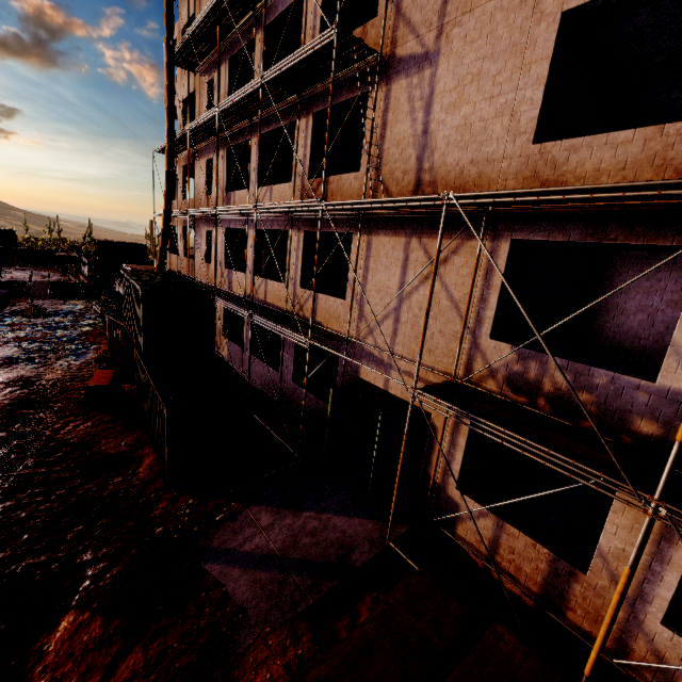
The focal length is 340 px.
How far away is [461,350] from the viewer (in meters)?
8.32

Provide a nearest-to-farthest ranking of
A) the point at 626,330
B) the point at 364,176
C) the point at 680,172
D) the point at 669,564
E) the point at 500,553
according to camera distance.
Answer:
the point at 680,172, the point at 669,564, the point at 500,553, the point at 364,176, the point at 626,330

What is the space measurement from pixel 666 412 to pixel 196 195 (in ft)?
80.2

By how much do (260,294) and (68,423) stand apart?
29.3 feet

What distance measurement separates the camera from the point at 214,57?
18.2m

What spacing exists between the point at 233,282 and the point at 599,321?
16692mm

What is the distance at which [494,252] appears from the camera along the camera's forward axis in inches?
296

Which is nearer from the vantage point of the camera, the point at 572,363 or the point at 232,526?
the point at 572,363

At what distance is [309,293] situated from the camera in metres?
13.1

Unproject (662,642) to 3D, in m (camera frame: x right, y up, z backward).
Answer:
(5.49, -5.15, -5.83)

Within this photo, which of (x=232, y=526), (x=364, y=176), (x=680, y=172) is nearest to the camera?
(x=680, y=172)

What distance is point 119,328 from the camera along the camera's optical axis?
1698cm

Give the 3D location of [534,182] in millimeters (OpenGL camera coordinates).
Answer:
(3862, 3160, -6809)

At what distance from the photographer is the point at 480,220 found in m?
7.72

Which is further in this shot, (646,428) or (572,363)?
(572,363)

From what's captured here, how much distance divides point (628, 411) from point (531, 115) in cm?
589

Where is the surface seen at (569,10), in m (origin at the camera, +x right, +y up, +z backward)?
(4.14, 6.00, -6.18)

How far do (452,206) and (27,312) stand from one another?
32.3 m

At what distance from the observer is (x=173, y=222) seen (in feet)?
87.4

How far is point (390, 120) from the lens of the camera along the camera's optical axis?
9461mm

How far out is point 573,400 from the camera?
657 cm

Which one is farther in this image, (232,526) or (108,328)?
(108,328)

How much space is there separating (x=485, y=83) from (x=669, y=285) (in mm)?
9326
